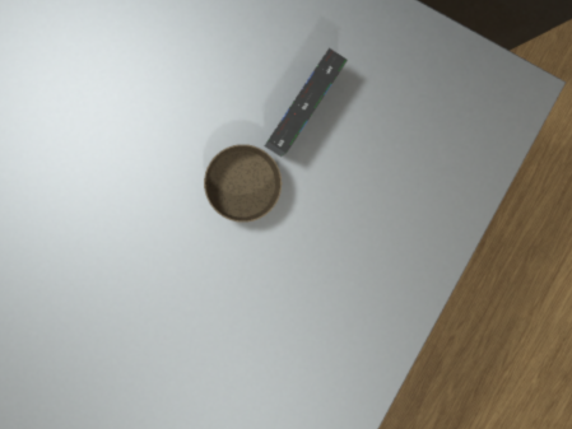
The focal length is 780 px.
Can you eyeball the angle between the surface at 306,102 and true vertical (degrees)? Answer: 90
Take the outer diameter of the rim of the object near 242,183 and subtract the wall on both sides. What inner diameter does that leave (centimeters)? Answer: 10.0
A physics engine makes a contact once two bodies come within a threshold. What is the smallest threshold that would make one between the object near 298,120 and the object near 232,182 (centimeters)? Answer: 1.0
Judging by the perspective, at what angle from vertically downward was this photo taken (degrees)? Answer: 5
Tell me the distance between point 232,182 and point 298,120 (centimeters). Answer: 15.6
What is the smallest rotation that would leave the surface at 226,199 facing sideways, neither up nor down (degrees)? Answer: 90
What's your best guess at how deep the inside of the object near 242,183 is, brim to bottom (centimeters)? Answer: 6.8
